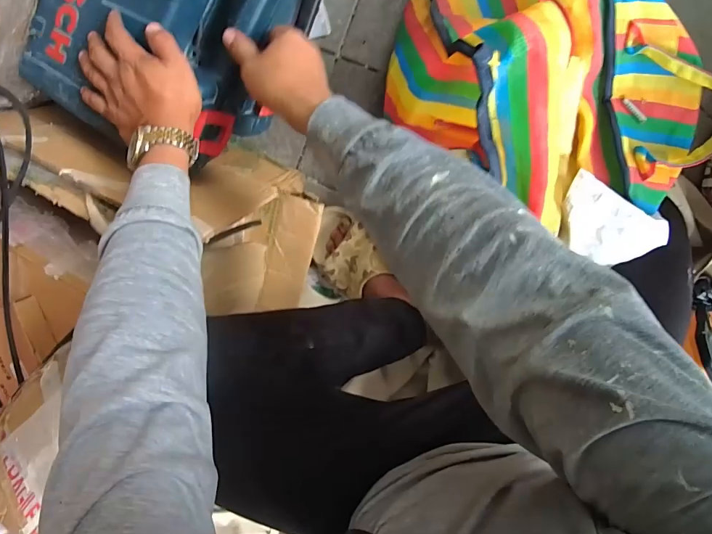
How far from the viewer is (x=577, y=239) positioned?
1.596ft

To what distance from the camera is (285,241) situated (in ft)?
2.135

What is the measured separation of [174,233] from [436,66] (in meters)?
0.320

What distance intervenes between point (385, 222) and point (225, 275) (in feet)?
0.933

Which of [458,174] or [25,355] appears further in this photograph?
[25,355]

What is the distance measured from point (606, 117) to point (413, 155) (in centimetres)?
34.6

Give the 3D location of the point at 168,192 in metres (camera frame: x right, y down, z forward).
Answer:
(-0.152, -0.060, 0.338)

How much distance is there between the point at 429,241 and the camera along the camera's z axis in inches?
11.68

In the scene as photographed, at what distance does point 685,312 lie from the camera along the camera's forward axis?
0.488 metres

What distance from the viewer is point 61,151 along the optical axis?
0.429m

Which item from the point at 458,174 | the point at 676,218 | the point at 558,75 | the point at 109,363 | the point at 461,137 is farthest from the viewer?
the point at 676,218

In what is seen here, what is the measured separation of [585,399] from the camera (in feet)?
0.653

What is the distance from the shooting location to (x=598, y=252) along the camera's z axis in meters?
0.486

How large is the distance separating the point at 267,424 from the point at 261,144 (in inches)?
18.01

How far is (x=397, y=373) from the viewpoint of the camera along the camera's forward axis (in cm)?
79.0

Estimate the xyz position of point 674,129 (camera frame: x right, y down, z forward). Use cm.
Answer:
(43.9, -16.6, 46.5)

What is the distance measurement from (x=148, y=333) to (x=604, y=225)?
1.607 feet

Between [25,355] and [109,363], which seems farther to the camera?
[25,355]

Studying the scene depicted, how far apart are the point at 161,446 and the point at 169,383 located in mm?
43

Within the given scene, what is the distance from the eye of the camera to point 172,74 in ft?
1.186

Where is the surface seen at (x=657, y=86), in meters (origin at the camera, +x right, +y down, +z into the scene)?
(0.399, -0.212, 0.441)

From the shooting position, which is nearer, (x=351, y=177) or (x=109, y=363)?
(x=109, y=363)

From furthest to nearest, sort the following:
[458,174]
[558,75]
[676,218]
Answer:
[676,218] → [558,75] → [458,174]
